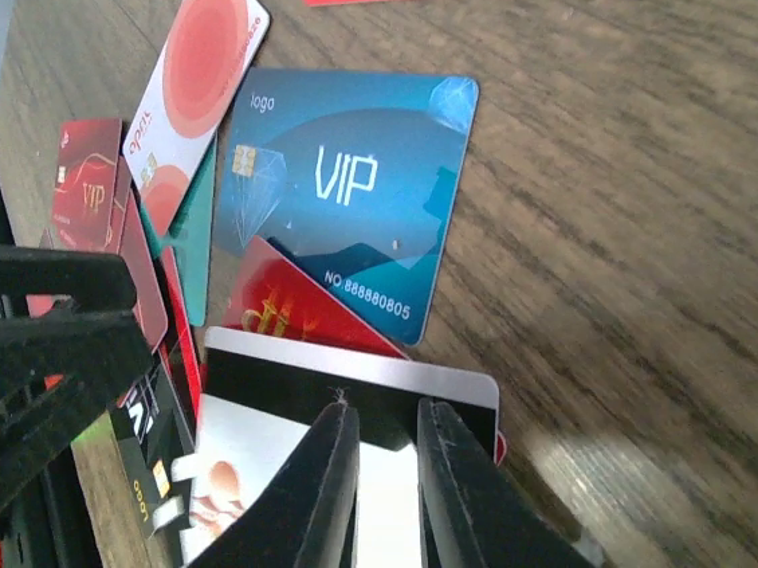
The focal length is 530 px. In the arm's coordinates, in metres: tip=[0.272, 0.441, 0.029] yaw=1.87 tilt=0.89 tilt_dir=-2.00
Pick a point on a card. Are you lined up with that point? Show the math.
Card: pixel (219, 27)
Going straight down, the gripper lands at: (415, 427)
Offset right in the image ~ -0.076 m
Offset up in the image ~ 0.109 m
Image right, in the arm's axes = (cos(yaw), sin(yaw)) = (cos(1.87), sin(1.87)) = (-0.295, 0.956)
Image up, in the arm's axes = (-sin(yaw), cos(yaw)) = (-0.956, -0.295)
Move = offset right * image right + offset up * image up = -0.076 * (-0.295, 0.956) + 0.109 * (-0.956, -0.295) = (-0.082, -0.105) m
Target = tip + move = (0.272, 0.441) + (-0.082, -0.105) = (0.190, 0.336) m
Distance to move = sqrt((-0.082)**2 + (-0.105)**2) = 0.133 m
Lined up (within 0.02 m)? 0.133 >= 0.02, so no
